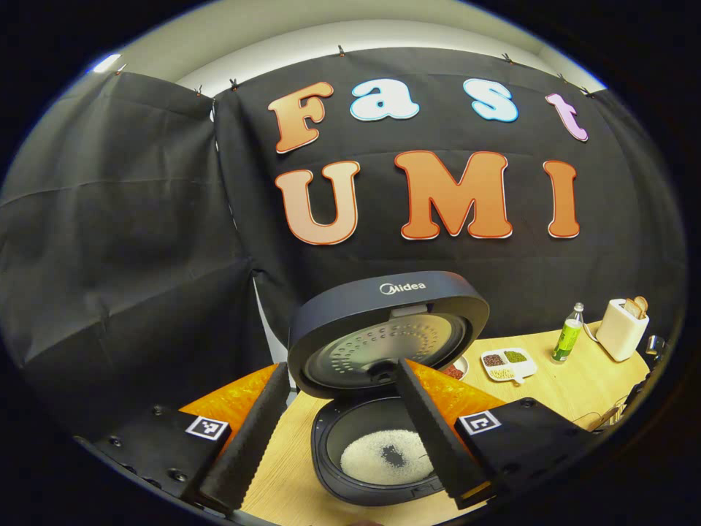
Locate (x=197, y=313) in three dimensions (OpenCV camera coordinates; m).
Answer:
(-0.525, 0.198, 0.661)

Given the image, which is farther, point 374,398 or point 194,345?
point 194,345

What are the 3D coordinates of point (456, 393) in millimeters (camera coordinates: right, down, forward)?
(56, 75, 94)

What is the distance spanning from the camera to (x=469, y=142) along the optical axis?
1.809 feet

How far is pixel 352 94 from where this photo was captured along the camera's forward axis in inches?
25.21

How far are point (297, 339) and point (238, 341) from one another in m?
0.878

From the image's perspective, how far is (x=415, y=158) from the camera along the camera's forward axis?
631 mm

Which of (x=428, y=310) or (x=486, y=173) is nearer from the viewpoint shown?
(x=428, y=310)

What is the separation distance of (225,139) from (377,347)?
1.154 meters

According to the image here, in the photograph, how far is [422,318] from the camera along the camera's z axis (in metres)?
0.226

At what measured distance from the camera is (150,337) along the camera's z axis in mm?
443

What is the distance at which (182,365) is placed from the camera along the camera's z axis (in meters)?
0.544

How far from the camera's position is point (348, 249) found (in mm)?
813

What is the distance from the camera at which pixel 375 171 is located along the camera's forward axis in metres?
0.696

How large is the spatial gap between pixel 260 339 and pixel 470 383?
0.964 m

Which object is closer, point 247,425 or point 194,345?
point 247,425

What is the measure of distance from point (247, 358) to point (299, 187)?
89.2 cm
